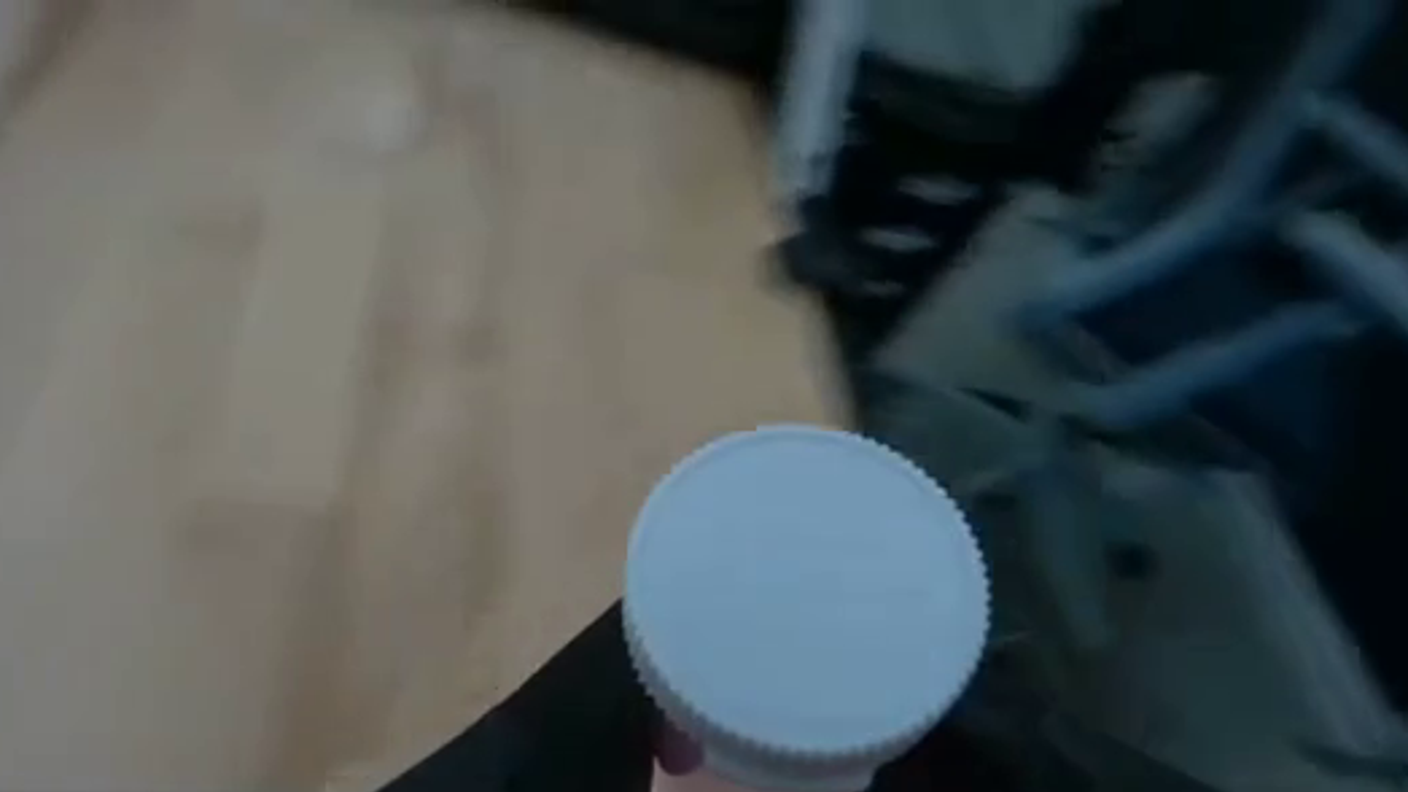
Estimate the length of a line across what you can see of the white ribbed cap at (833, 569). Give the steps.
Actual size ≈ 2.9 cm
Endpoints: (669, 716), (932, 482)
Size in the image = sqrt((932 - 669)^2 + (716 - 482)^2) = 352 px
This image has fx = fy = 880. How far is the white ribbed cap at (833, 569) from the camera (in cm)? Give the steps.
Depth = focal length * actual size / size in the image = 880 * 2.9 / 352 = 7.2 cm
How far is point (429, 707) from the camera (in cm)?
24.5
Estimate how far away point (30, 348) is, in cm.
26.1
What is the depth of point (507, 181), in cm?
39.9
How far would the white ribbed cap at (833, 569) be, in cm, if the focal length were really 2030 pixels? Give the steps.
Depth = focal length * actual size / size in the image = 2030 * 2.9 / 352 = 16.7 cm
